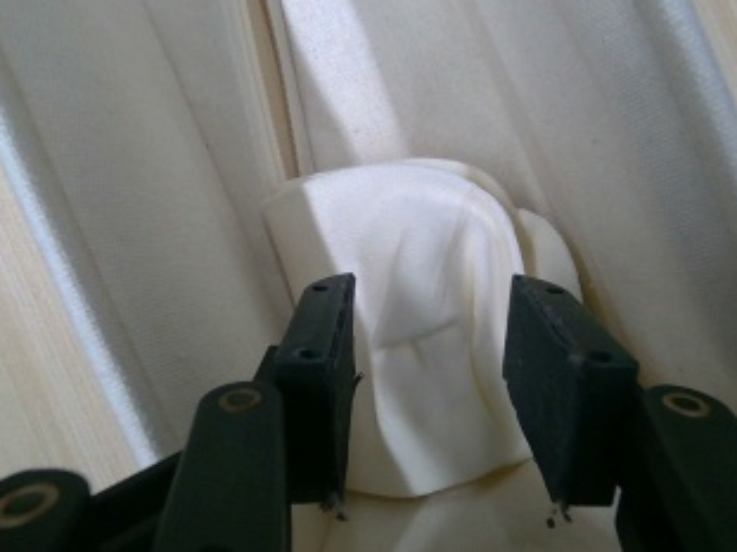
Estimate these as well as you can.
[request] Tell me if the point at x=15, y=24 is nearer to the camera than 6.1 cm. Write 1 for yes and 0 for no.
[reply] 0
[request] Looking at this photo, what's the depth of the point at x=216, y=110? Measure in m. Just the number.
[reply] 0.172
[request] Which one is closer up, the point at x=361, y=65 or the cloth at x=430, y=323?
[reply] cloth at x=430, y=323
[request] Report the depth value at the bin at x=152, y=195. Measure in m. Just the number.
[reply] 0.116
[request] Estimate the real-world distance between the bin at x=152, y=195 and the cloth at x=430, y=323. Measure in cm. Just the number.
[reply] 6.7
